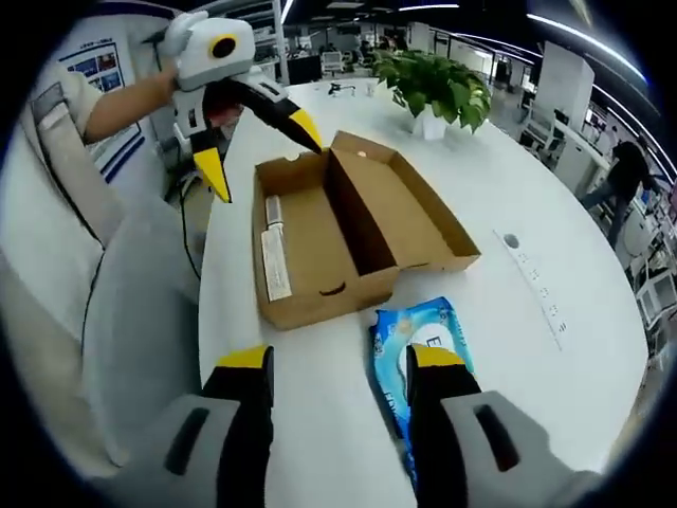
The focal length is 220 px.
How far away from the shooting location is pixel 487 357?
0.779 ft

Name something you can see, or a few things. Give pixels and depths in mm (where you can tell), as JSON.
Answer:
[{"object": "potted plant", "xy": [434, 90], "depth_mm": 447}, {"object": "white counter", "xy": [550, 191]}, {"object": "shoe box", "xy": [349, 238], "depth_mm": 373}, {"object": "blue wipes pack", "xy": [391, 352], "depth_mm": 230}]

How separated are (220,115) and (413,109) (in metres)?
0.486

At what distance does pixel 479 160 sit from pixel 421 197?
1.170 feet

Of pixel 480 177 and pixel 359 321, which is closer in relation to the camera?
pixel 359 321

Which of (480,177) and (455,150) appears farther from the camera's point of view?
(455,150)

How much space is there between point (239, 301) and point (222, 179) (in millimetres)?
221

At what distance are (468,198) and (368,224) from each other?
0.299 meters

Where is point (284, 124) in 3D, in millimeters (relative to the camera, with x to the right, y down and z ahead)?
(-53, -121, 186)

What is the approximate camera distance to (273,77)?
67.32 inches

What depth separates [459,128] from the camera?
70.1cm

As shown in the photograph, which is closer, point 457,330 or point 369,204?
point 457,330

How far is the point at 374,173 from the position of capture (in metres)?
0.410

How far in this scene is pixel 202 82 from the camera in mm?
133

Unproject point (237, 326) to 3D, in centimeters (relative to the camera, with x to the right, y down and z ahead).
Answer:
(-14.9, 11.2, 28.8)

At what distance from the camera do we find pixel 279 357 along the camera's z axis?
26.2 centimetres

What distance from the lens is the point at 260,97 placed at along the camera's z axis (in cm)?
17.1

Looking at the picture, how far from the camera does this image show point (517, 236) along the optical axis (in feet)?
1.192
